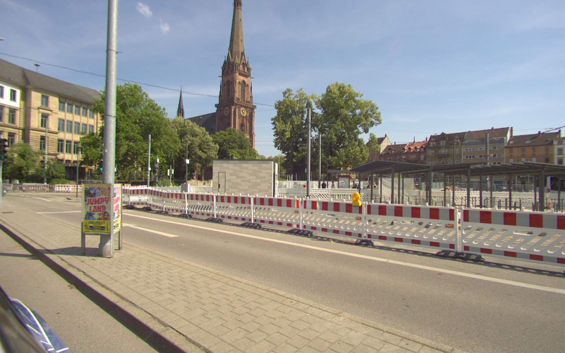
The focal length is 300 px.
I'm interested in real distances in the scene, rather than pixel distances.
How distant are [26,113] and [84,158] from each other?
14.4m

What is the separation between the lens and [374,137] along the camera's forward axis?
58861mm

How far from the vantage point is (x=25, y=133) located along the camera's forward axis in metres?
58.1

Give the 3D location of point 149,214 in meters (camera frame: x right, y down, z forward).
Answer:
(-6.62, 1.83, 14.94)

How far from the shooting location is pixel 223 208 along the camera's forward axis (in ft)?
59.6

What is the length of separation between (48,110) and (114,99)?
72.5m

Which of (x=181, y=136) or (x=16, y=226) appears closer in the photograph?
(x=16, y=226)

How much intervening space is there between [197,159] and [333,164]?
1356 inches

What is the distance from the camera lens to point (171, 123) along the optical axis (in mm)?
67976

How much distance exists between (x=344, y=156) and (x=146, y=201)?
144 ft

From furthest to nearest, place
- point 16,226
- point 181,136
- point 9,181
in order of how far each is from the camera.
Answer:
point 181,136 > point 9,181 > point 16,226

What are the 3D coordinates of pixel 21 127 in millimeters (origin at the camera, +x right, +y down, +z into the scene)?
(-50761, -9175, 57809)

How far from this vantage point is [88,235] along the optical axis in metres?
7.31

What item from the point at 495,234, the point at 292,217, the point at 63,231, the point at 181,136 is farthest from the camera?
the point at 181,136

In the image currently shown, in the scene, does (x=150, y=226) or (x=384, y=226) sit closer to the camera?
(x=150, y=226)

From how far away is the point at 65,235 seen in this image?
7.35m

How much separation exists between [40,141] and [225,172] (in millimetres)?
62020

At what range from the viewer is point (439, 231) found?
11.6 m

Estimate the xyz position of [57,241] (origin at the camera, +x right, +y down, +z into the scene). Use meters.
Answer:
(-5.00, 1.39, 6.62)

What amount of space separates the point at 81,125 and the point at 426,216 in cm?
7993

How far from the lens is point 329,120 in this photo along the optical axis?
5612cm

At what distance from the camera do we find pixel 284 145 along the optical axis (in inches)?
2271

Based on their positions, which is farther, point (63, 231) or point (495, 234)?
point (495, 234)
